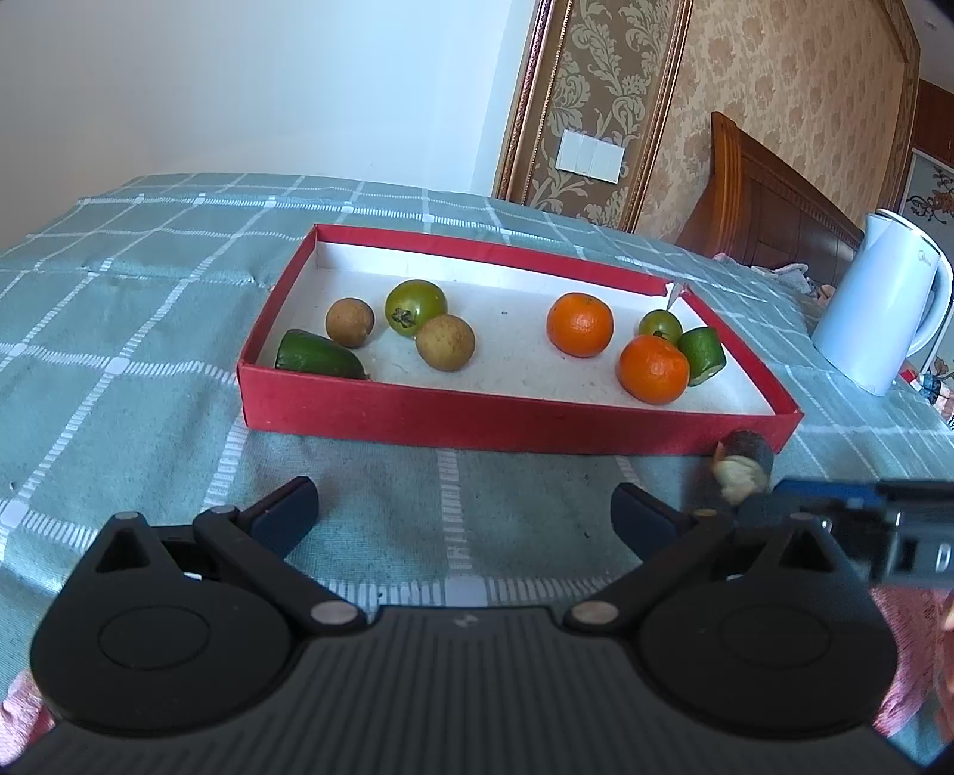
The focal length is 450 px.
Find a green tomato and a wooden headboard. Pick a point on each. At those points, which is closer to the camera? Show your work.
Green tomato: at (412, 302), depth: about 23.2 cm
Wooden headboard: at (760, 213), depth: about 106.7 cm
Comparison: 23.2 < 106.7
Answer: green tomato
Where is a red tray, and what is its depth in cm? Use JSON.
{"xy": [544, 410], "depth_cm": 17.7}
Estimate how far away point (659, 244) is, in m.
0.66
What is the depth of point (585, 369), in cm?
26.7
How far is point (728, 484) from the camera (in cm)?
16.9
